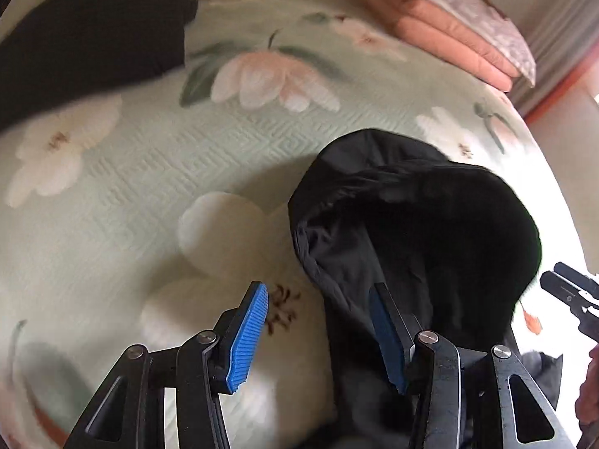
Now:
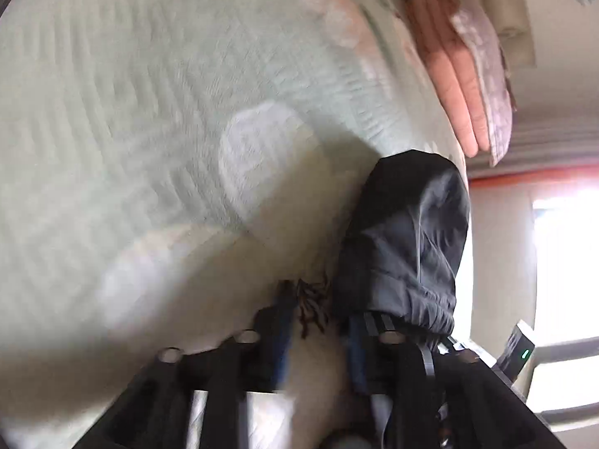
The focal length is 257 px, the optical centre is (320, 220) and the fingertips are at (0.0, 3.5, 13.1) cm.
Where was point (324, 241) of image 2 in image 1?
[271, 263]
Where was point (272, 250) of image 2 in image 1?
[224, 280]
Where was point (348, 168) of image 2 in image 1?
[283, 201]
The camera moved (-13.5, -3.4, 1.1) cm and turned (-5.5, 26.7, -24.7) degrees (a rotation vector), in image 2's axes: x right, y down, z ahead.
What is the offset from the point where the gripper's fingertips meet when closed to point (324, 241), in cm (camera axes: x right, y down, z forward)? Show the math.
In image 1: (271, 263)
Lens distortion: small
With the camera's turn undone = (271, 263) rotated by (5.5, -26.7, 24.7) degrees = (115, 186)
Shift in x = 115 - 324 = -209 px
Pixels from centre = 115 - 320 = -205 px
Depth = (focal length * move right - pixels from centre * move ahead) / shift = (257 * (-13.5) - (-205) * 1.1) / (-209) = (-3469.5 - (-225.5)) / (-209) = -3244 / (-209) = 15.5 cm
Right of the camera = (x - centre x) * depth / focal length = (324 - 320) * 15.5 / 257 = 0.2 cm
Down from the camera = (y - centre y) * depth / focal length = (241 - 220) * 15.5 / 257 = 1.3 cm
Offset = (right, down, depth) - fingertips = (0.2, 1.3, 15.5) - (0.0, 3.5, 13.1) = (0.2, -2.2, 2.4) cm
If I closed now, would that point be between the fingertips? no
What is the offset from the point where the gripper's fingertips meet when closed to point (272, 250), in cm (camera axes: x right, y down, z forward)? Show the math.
In image 1: (224, 280)
Lens distortion: small
With the camera's turn undone = (224, 280) rotated by (5.5, -26.7, 24.7) degrees = (29, 178)
Shift in x = 29 - 272 = -243 px
Pixels from centre = 29 - 320 = -291 px
Depth = (focal length * move right - pixels from centre * move ahead) / shift = (257 * (-13.5) - (-291) * 1.1) / (-243) = (-3469.5 - (-320.1)) / (-243) = -3149.4 / (-243) = 13.0 cm
Right of the camera = (x - centre x) * depth / focal length = (272 - 320) * 13.0 / 257 = -2.4 cm
Down from the camera = (y - centre y) * depth / focal length = (250 - 220) * 13.0 / 257 = 1.5 cm
Offset = (right, down, depth) - fingertips = (-2.4, 1.5, 13.0) - (0.0, 3.5, 13.1) = (-2.4, -2.0, -0.1) cm
If I closed now, would that point be between the fingertips? no
